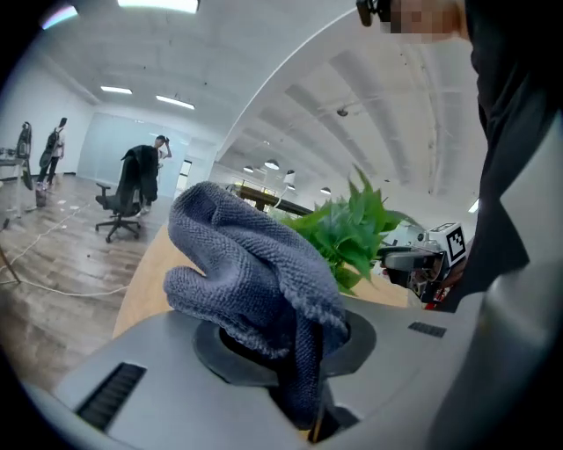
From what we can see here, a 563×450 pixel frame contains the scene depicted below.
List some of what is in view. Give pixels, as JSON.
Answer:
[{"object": "plant", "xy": [352, 233]}, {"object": "cloth", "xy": [256, 282]}]

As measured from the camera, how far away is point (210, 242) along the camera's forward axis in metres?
0.066

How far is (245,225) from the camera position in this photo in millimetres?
76

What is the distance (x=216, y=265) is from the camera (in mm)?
67
